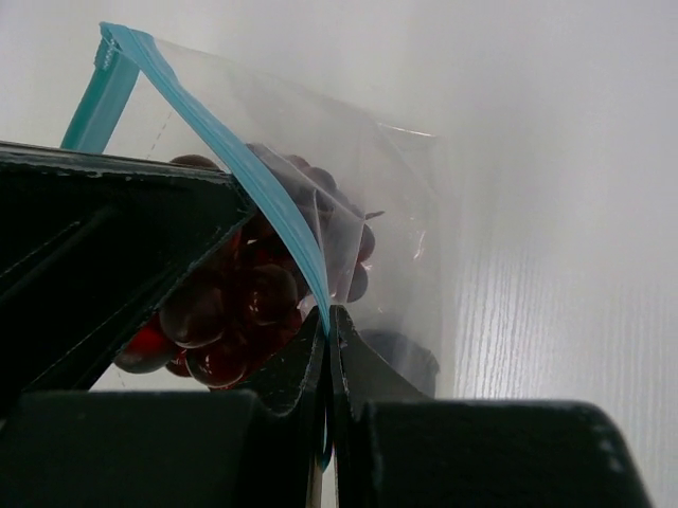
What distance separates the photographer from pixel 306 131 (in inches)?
10.59

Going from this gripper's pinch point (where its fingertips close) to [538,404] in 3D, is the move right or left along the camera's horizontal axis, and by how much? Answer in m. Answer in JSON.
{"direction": "right", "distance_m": 0.020}

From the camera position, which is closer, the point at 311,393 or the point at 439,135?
the point at 311,393

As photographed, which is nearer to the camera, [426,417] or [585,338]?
[426,417]

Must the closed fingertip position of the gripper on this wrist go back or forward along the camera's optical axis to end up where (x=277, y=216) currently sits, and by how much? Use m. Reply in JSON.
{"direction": "back", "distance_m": 0.029}

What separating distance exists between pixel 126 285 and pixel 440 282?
195 millimetres

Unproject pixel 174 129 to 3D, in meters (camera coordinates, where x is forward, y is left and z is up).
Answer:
(0.282, 0.112, 0.087)

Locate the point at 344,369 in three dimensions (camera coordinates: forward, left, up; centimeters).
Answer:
(9.0, -0.1, -2.4)

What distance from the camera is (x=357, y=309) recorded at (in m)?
0.255

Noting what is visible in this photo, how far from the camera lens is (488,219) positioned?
0.835ft

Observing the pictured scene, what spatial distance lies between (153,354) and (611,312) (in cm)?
24.6

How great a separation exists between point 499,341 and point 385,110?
0.529 feet

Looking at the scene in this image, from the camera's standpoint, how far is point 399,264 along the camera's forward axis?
257 millimetres

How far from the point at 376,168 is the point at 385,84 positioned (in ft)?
0.188

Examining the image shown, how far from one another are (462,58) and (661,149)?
131 millimetres

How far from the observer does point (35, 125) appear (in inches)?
11.83

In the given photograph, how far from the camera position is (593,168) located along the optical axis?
24.8 centimetres

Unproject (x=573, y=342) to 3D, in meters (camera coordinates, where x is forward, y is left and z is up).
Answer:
(0.244, -0.139, -0.050)

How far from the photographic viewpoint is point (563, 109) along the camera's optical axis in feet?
0.830

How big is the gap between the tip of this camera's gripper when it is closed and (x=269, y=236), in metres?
0.036

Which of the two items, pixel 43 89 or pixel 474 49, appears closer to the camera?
pixel 474 49

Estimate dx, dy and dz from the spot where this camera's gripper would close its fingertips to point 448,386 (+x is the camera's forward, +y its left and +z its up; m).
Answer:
(0.103, -0.071, -0.059)

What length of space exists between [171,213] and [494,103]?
0.227 metres

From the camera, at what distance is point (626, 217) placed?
0.802 ft

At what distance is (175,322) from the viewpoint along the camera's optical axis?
5.13 inches

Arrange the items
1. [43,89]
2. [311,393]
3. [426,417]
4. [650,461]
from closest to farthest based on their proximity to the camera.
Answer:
[426,417], [311,393], [650,461], [43,89]

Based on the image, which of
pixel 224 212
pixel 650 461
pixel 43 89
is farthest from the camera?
pixel 43 89
